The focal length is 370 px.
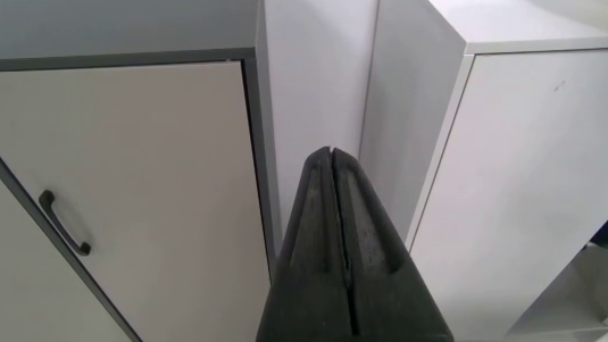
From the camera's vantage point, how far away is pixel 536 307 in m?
0.851

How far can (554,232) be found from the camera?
530 mm

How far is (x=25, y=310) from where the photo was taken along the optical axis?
583mm

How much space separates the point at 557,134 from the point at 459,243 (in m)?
0.202

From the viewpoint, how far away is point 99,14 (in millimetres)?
370

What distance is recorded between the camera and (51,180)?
40.0 centimetres

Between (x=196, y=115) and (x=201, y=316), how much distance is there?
1.402 ft

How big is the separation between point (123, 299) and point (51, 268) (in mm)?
119

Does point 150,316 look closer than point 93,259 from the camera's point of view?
No

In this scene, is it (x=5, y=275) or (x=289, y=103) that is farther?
(x=289, y=103)

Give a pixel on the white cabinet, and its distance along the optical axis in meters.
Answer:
[530, 194], 0.469 meters

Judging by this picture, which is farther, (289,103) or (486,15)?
(289,103)

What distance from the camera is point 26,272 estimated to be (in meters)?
0.511

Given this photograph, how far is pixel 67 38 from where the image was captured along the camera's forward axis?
332 mm

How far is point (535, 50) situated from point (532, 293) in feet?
1.642

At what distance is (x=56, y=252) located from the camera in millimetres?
486

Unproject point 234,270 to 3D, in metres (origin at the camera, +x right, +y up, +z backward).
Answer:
(-0.104, -0.150, -0.551)

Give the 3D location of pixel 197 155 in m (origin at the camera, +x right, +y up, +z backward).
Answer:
(-0.113, 0.016, -0.392)
